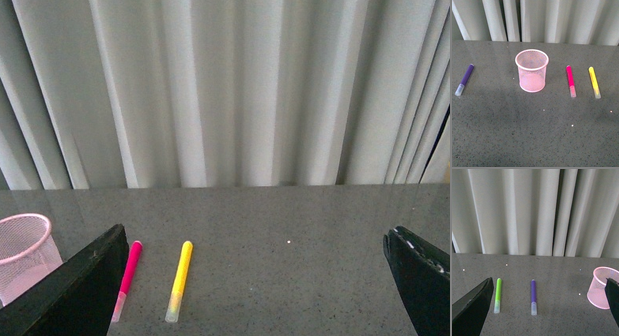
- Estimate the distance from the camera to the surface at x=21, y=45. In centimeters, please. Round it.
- about 52 cm
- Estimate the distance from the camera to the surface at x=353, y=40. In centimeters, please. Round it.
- about 50 cm
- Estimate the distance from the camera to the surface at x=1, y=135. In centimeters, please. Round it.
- about 59 cm
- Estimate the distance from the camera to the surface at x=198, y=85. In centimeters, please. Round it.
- about 55 cm
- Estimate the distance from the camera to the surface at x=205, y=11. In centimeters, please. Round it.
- about 51 cm
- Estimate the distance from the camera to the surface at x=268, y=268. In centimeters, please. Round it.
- about 46 cm
